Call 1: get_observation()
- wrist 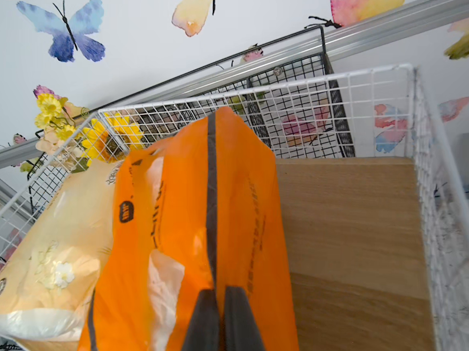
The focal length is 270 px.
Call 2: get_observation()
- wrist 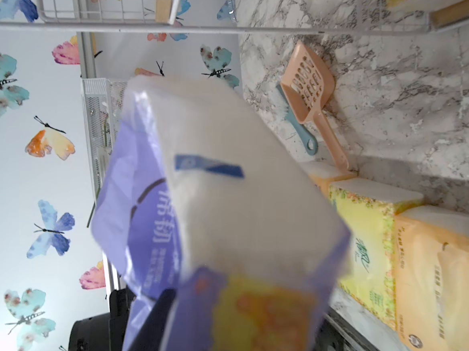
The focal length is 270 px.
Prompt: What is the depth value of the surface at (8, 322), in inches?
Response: 25.7

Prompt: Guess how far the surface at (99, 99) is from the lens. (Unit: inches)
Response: 22.6

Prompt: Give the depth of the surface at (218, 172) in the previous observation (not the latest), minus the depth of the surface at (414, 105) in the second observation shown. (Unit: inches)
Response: -6.7

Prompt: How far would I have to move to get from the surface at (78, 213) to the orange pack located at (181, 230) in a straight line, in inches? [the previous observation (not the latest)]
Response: 5.0

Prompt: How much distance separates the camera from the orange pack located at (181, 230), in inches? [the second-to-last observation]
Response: 4.1

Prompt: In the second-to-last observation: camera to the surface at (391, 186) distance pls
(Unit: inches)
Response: 7.5

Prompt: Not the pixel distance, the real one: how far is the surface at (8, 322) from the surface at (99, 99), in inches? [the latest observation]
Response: 22.4

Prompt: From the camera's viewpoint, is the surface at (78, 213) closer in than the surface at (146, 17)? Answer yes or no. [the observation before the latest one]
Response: Yes

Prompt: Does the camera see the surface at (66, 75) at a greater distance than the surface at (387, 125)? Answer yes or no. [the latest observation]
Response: Yes

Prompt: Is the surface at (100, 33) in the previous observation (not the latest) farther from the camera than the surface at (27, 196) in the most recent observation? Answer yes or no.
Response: No

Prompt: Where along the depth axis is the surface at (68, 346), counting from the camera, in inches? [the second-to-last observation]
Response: 7.5

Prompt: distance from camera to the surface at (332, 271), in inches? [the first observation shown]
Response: 6.7

